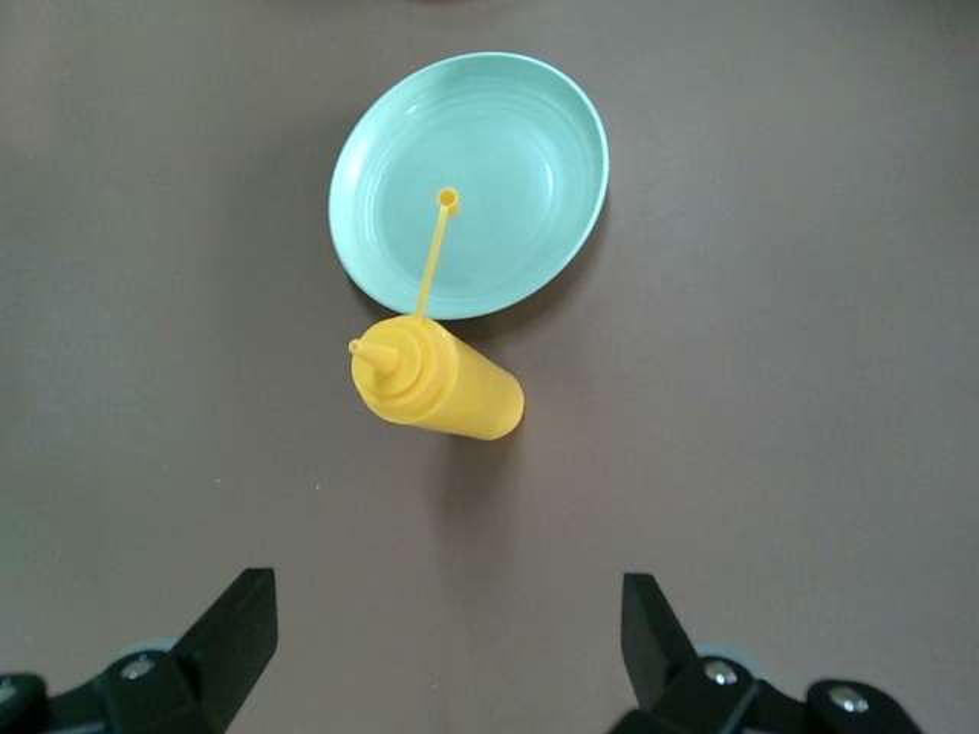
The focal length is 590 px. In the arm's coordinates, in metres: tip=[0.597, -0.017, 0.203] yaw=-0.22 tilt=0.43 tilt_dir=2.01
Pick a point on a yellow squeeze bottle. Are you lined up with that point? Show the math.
Yellow squeeze bottle: pixel (419, 378)
Going straight down, the gripper lands at: (565, 538)
Error right in the image: about -0.035 m
Error up in the image: about 0.072 m
Image right, in the arm's axes = (cos(yaw), sin(yaw)) = (cos(-0.22), sin(-0.22)) = (0.976, -0.218)
Image up, in the arm's axes = (-sin(yaw), cos(yaw)) = (0.218, 0.976)
Move = error right * image right + error up * image up = -0.035 * (0.976, -0.218) + 0.072 * (0.218, 0.976) = (-0.018, 0.078) m
New position = tip + move = (0.597, -0.017) + (-0.018, 0.078) = (0.579, 0.061) m
Length of the move = sqrt((-0.018)^2 + 0.078^2) = 0.080 m
Lined up (within 0.02 m)? 0.080 >= 0.02, so no
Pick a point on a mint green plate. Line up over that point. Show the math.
Mint green plate: pixel (494, 126)
Going straight down, the gripper lands at: (565, 538)
Error right in the image: about -0.037 m
Error up in the image: about 0.285 m
Image right, in the arm's axes = (cos(yaw), sin(yaw)) = (cos(-0.22), sin(-0.22)) = (0.976, -0.218)
Image up, in the arm's axes = (-sin(yaw), cos(yaw)) = (0.218, 0.976)
Move = error right * image right + error up * image up = -0.037 * (0.976, -0.218) + 0.285 * (0.218, 0.976) = (0.026, 0.286) m
New position = tip + move = (0.597, -0.017) + (0.026, 0.286) = (0.623, 0.269) m
Length of the move = sqrt(0.026^2 + 0.286^2) = 0.287 m
Lined up already (within 0.02 m)? 0.287 >= 0.02, so no
